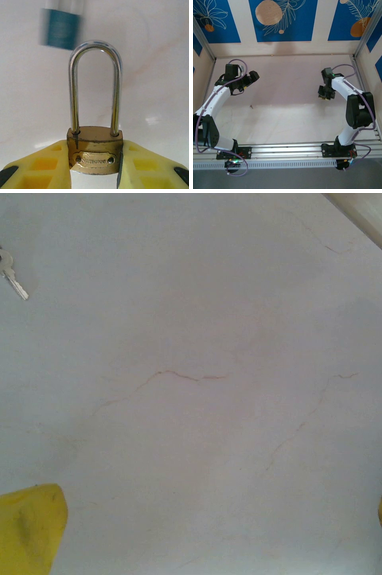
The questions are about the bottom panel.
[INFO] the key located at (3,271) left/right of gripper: left
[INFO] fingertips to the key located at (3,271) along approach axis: 0.145m
